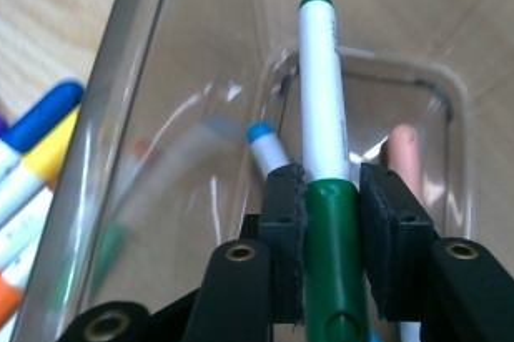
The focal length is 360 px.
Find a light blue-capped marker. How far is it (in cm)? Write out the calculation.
Location: (270, 153)
Edge pixels: (254, 155), (280, 142)
Size in the image = sqrt((280 - 254)^2 + (155 - 142)^2) = 29 px
Real size ≈ 1.6 cm
Depth = focal length * real size / size in the image = 360 * 1.6 / 29 = 19.9 cm
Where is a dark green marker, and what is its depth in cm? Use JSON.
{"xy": [331, 243], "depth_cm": 8.7}
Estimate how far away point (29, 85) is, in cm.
20.5
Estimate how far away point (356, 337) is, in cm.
7.8
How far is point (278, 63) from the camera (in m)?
0.218
